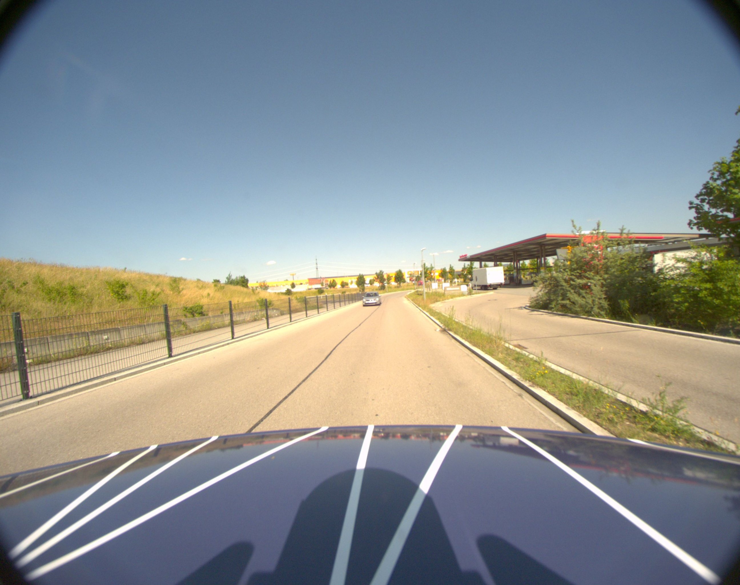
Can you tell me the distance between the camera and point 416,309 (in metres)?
19.8

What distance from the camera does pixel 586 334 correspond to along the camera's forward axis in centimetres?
746

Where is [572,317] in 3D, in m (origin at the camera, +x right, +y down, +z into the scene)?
(7.66, 0.85, 9.89)

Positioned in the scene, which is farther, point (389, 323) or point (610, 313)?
point (389, 323)

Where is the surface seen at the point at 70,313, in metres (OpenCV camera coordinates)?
(-14.15, 0.85, 12.22)

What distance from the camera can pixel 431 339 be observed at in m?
8.65

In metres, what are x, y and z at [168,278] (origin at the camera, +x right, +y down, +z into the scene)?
(-22.90, -1.91, 29.30)

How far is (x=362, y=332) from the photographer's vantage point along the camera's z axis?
10.5 meters

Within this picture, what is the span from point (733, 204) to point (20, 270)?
31.4 m

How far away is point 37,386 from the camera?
5.64 metres

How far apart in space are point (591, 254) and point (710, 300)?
4495 millimetres

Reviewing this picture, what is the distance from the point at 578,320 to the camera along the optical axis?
950 cm

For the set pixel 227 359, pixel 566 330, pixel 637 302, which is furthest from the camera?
pixel 637 302

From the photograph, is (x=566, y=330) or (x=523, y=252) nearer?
(x=566, y=330)

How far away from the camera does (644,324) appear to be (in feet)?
26.6

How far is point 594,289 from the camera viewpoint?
1058 cm

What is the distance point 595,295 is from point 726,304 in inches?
125

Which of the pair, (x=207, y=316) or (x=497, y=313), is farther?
(x=207, y=316)

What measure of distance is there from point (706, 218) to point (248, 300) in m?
30.3

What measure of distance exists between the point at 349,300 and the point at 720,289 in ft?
90.5

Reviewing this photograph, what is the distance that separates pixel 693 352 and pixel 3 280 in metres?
26.5

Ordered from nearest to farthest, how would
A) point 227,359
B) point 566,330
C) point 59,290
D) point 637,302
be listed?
1. point 227,359
2. point 566,330
3. point 637,302
4. point 59,290

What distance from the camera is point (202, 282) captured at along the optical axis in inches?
1178
